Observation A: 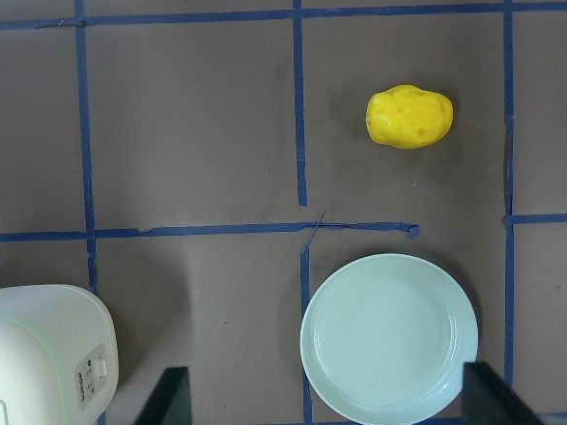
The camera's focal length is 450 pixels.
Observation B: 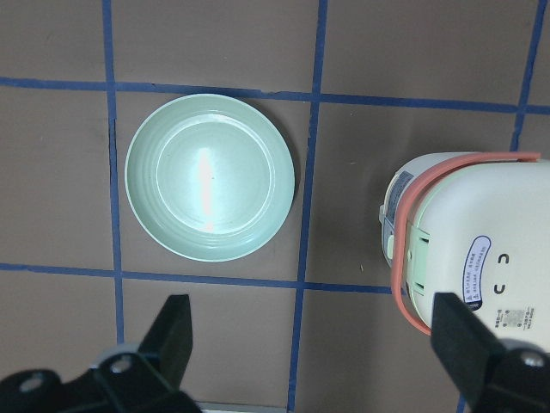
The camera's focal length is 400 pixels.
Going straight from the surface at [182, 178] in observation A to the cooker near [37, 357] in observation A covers 23 centimetres.
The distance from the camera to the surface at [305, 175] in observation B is 49 centimetres.
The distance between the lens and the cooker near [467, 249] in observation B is 31 centimetres.
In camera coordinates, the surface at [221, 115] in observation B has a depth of 48 centimetres.
